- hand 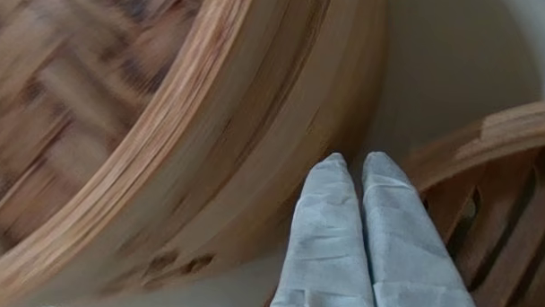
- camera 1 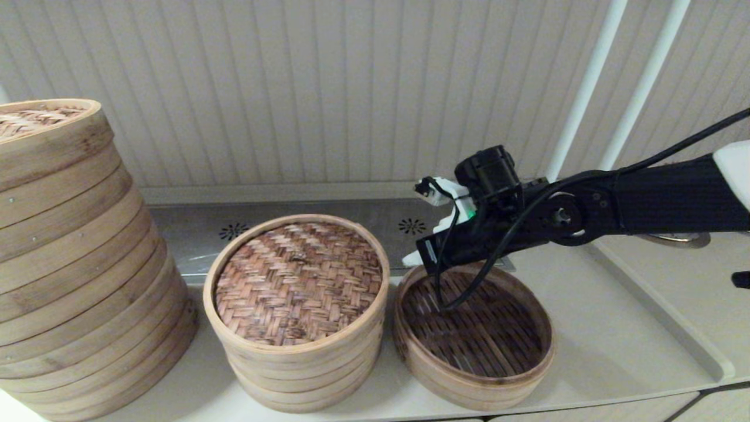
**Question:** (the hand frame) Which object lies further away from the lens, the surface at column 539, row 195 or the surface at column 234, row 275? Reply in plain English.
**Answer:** The farther one is the surface at column 234, row 275.

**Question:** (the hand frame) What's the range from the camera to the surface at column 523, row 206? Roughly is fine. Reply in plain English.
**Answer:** About 224 millimeters.

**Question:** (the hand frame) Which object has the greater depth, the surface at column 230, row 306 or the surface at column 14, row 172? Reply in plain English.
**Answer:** The surface at column 230, row 306 is the more distant one.

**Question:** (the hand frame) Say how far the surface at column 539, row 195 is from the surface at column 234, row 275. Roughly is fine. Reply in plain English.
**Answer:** Close to 149 millimeters.

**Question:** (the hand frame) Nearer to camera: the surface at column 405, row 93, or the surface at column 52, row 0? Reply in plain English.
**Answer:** That's the surface at column 52, row 0.

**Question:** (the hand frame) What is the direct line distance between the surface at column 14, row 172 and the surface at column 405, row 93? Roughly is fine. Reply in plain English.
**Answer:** Just about 187 millimeters.

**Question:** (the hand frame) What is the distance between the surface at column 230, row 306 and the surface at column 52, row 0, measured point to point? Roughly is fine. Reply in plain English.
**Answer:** It comes to 189 millimeters.

